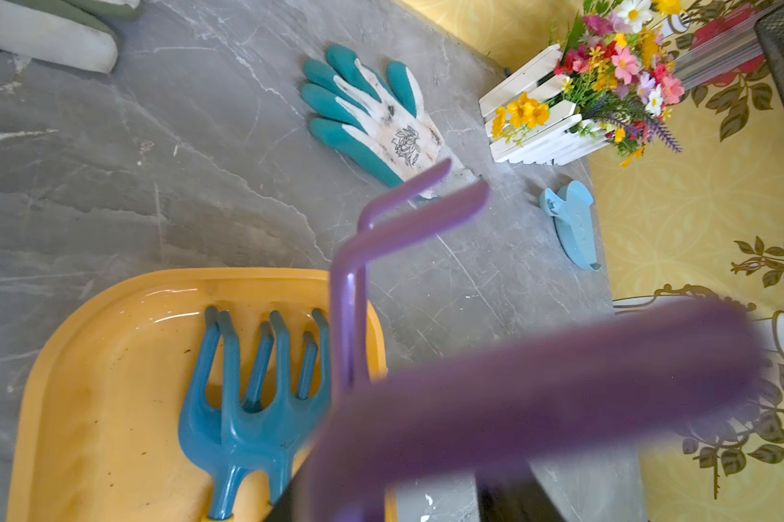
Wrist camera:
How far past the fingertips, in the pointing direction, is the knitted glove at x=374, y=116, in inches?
11.0

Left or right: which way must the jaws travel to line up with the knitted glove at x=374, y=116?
left

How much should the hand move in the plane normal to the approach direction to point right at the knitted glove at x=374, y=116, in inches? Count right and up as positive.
[-1.3, 2.1]

